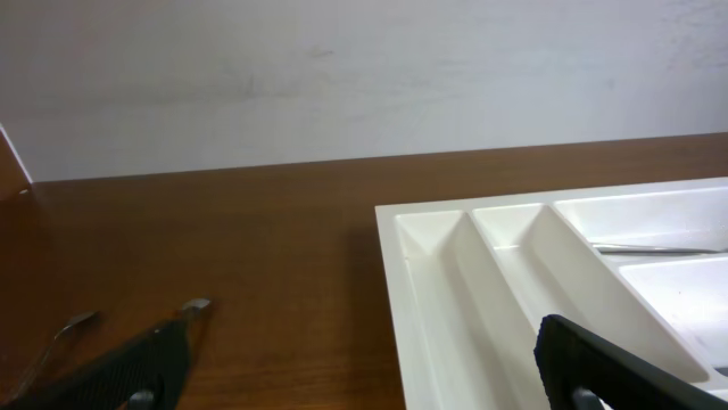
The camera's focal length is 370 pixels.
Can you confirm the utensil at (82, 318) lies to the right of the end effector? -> No
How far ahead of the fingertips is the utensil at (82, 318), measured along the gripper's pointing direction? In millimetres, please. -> The forward offset of the utensil at (82, 318) from the gripper's fingertips along the gripper's pointing direction is 183 mm.
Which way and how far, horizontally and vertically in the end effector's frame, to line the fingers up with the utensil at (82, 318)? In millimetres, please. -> In the gripper frame, pointing the fingers straight at the utensil at (82, 318) calls for a shift of 259 mm left and 167 mm down.
